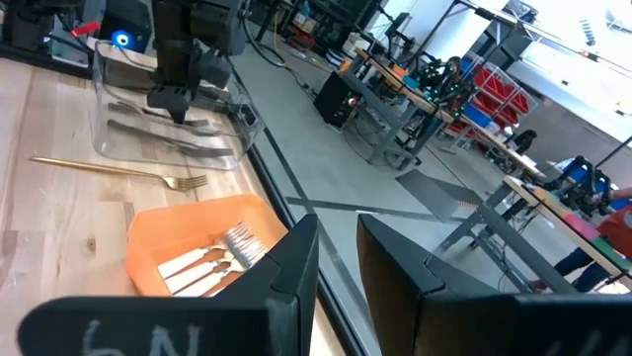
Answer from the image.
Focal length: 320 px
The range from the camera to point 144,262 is 31.1 cm.
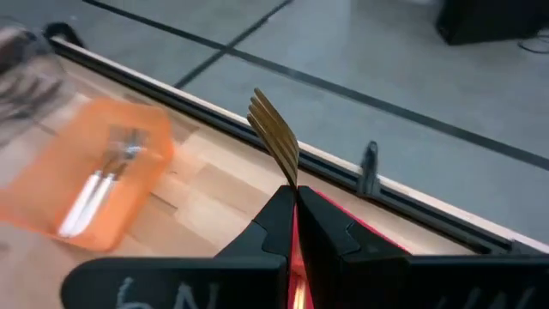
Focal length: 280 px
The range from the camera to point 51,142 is 35.6 cm.
